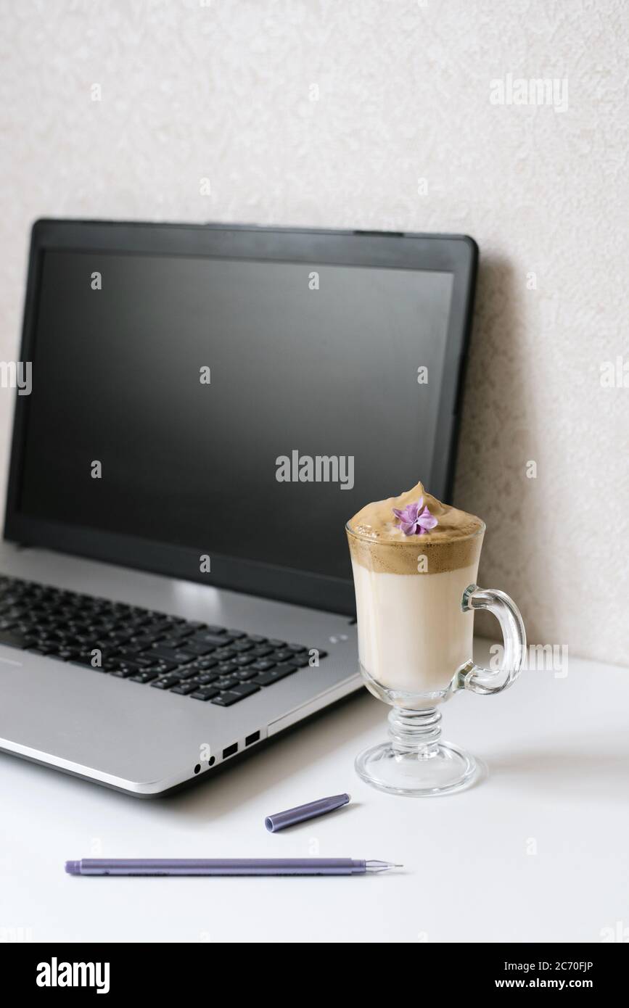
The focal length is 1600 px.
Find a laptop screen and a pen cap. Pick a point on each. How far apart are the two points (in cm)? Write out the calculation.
Laptop screen: at (229, 400), depth: about 104.5 cm
Pen cap: at (305, 811), depth: about 77.7 cm
Gap across the image: about 22.3 cm
Depth gap = 104.5 - 77.7 = 26.8 cm
Straight-line distance = sqrt(gap across the image^2 + depth gap^2) = sqrt(22.3^2 + 26.8^2) = 34.9 cm
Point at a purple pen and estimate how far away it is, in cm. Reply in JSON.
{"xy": [225, 867], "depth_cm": 73.3}
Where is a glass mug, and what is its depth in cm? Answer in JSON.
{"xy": [424, 653], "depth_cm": 80.1}
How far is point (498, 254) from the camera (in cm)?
95.9
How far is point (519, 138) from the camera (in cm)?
93.6
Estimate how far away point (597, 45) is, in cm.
89.8
